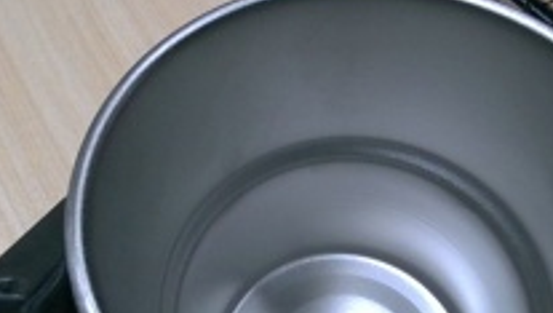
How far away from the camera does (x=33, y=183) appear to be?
179mm

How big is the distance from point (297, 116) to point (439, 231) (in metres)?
0.04

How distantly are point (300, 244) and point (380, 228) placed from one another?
17 mm

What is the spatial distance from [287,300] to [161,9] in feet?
0.47

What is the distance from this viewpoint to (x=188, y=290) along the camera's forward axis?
100 mm

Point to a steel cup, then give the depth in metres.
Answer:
(380,236), 0.119 metres

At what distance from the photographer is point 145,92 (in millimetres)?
82

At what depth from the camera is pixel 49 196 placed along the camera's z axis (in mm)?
175

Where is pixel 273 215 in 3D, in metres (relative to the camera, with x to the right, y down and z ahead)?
(0.000, 0.012, 0.114)

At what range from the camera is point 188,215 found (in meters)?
0.10

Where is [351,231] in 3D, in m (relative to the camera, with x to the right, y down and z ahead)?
(0.016, 0.016, 0.120)

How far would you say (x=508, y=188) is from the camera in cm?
9.5

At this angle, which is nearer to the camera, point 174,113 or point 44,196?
point 174,113

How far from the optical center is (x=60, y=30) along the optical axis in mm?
219

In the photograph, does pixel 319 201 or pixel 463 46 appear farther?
pixel 319 201

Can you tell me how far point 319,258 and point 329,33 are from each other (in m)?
0.05

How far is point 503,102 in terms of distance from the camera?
3.56 inches

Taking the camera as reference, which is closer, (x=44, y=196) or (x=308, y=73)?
(x=308, y=73)
